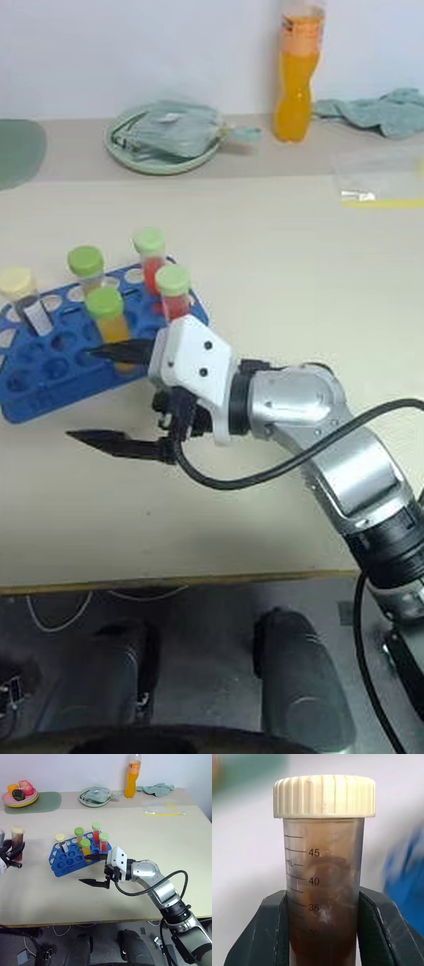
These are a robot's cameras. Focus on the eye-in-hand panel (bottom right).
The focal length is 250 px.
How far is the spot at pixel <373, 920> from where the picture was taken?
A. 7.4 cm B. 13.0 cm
A
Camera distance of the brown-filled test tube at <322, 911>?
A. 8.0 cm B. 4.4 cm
A
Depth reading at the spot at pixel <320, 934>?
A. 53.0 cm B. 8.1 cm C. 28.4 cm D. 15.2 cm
B
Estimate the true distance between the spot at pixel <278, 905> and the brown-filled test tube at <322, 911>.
1.4 cm
